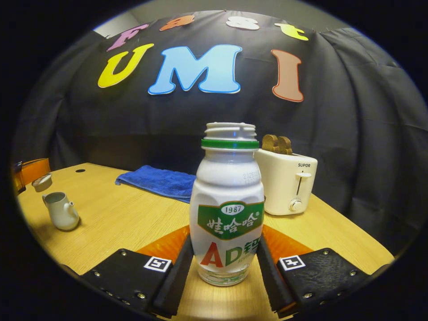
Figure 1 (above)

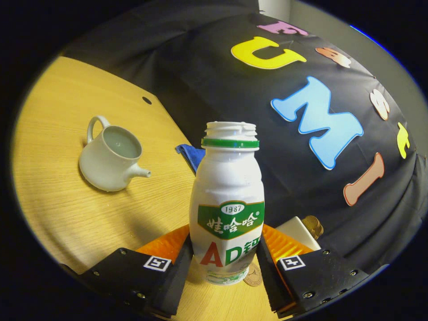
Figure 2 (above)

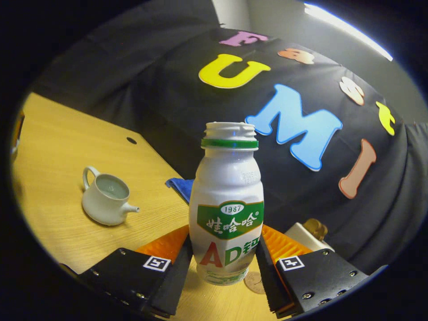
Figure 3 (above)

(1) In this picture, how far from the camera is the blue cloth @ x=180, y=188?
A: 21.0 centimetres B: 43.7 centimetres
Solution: B
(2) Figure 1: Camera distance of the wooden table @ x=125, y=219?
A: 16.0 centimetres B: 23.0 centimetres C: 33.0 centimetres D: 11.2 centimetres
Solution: B
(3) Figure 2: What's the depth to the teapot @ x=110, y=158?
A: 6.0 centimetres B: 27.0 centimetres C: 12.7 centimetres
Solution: C
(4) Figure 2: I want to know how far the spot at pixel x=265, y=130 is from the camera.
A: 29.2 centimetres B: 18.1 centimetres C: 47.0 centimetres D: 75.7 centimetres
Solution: C
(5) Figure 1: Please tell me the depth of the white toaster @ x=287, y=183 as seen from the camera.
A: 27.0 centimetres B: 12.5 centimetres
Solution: A
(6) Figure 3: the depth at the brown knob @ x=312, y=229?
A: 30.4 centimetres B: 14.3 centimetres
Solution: A
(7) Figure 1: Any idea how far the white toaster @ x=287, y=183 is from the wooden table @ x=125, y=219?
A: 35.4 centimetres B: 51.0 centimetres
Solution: A
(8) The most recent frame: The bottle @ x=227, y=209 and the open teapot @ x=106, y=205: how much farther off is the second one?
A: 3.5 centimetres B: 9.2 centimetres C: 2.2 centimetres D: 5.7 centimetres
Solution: D
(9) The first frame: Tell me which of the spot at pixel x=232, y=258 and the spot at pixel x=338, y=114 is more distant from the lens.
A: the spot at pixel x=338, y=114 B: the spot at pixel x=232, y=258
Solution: A
